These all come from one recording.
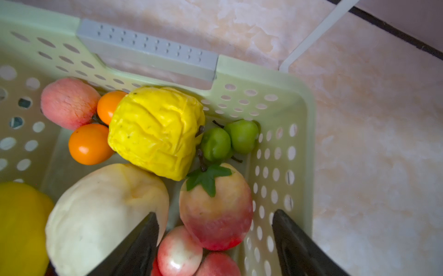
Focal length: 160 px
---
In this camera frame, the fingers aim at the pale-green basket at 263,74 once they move up.
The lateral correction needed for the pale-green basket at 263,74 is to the right.
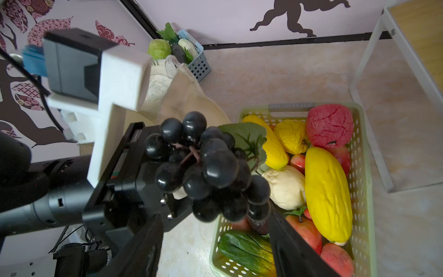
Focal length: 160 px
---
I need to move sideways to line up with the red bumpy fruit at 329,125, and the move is 6.9 inches to the right.
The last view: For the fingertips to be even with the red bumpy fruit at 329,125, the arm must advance 5.8 inches.
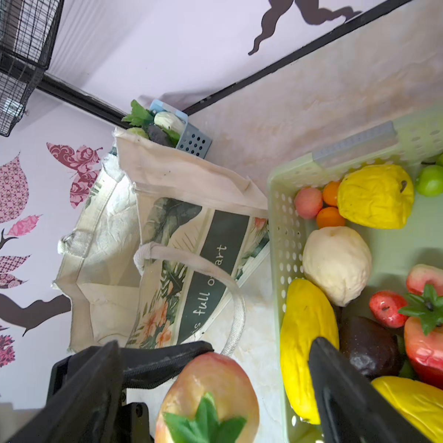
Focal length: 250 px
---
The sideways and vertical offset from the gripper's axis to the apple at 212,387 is 0.0 inches to the right and 1.7 inches down.
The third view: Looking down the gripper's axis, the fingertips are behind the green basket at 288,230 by 8.8 inches.
